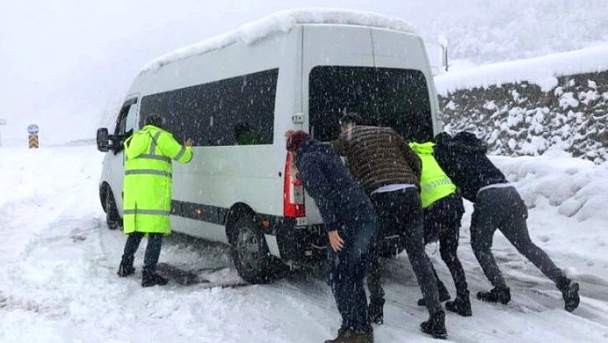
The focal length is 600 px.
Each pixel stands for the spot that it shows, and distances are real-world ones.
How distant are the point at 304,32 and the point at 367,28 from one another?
0.70 m

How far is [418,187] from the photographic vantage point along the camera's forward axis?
15.6 ft

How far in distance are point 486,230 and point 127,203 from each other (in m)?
3.59

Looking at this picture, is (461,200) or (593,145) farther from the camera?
(593,145)

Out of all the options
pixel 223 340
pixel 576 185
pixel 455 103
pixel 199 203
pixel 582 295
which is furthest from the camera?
pixel 455 103

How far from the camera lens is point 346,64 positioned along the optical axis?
5.60m

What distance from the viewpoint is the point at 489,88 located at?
1497cm

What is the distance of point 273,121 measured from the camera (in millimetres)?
5605

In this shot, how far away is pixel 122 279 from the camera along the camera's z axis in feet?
21.2

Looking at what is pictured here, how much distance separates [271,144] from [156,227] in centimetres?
162

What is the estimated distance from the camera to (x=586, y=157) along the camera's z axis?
1212 centimetres

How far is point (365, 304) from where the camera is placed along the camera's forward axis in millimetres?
4325

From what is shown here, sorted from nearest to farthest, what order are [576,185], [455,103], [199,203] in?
[199,203] < [576,185] < [455,103]

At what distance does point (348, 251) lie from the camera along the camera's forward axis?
4.22 metres

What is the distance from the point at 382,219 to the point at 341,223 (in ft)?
1.55

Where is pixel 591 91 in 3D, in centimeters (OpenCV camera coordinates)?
(581, -161, 1220)

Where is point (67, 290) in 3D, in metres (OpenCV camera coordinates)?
(-2.32, 1.17, 5.93)

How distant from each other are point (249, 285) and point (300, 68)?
2.25 metres

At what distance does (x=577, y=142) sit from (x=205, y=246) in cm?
829

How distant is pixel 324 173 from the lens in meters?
4.22

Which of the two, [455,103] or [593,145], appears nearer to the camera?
[593,145]

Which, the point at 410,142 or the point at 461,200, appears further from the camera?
the point at 410,142

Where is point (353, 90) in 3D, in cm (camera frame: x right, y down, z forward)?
(47, -77, 570)
